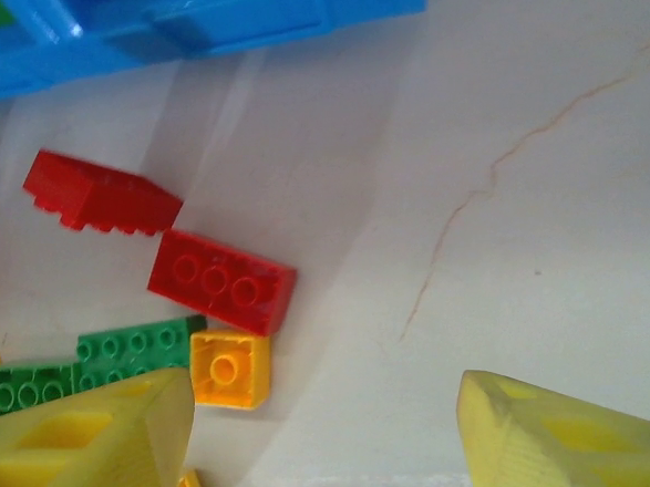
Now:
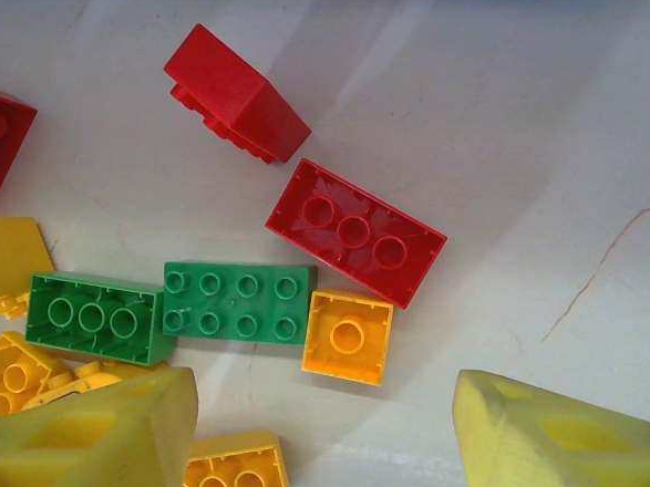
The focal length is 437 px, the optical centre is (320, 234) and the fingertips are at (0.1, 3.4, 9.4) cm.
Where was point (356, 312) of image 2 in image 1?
[227, 348]
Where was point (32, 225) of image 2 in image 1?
out of view
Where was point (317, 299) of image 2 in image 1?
[194, 342]
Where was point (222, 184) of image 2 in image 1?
[123, 259]
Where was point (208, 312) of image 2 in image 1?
[112, 371]
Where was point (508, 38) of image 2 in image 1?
[320, 91]
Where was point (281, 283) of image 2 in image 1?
[164, 335]
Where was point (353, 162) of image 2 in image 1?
[219, 219]
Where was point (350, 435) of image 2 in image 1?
[258, 458]
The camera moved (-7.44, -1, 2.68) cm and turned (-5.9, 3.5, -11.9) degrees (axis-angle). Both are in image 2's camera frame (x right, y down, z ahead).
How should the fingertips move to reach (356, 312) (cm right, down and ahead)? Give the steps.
Same point in image 1: (227, 348)
Lens distortion: small
With the camera's turn undone = (227, 348) rotated by (5.9, -3.5, 11.9) degrees = (184, 279)
Disparity in x = 184 - 356 = -172 px
Pixels from centre = 184 - 320 = -136 px
Depth = (focal length * move right - pixels from centre * move ahead) / disparity = (437 * (-7.44) - (-136) * 2.68) / (-172) = (-3251.28 - (-364.48)) / (-172) = -2886.8 / (-172) = 16.8 cm
Right of the camera = (x - centre x) * depth / focal length = (356 - 320) * 16.8 / 437 = 1.4 cm
Down from the camera = (y - centre y) * depth / focal length = (312 - 234) * 16.8 / 437 = 3.0 cm
From the fingertips = (right, down, depth) - fingertips = (1.4, 3.0, 16.8) - (0.1, 3.4, 9.4) = (1.3, -0.4, 7.4) cm
If I closed now, would that point be between the fingertips? no
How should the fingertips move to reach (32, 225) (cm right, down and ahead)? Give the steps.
Same point in image 1: out of view, so can't triangulate
Depth ≈ 21.2 cm
Right of the camera = (x - centre x) * depth / focal length = (32 - 320) * 21.2 / 437 = -14.0 cm
Down from the camera = (y - centre y) * depth / focal length = (225 - 234) * 21.2 / 437 = -0.4 cm
From the fingertips = (right, down, depth) - fingertips = (-14.0, -0.4, 21.2) - (0.1, 3.4, 9.4) = (-14.1, -3.8, 11.8) cm
If I closed now, would that point be between the fingertips? no
